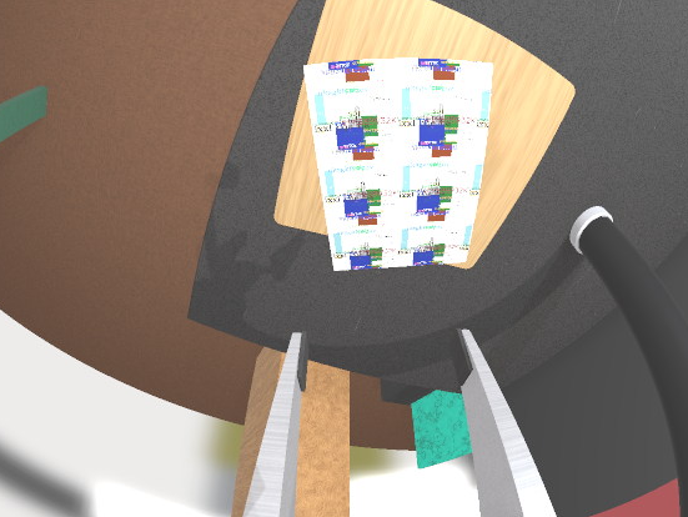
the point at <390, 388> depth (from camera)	216.4 centimeters.
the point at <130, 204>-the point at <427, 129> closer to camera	The point at <427, 129>.
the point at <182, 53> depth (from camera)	90.5 centimeters.
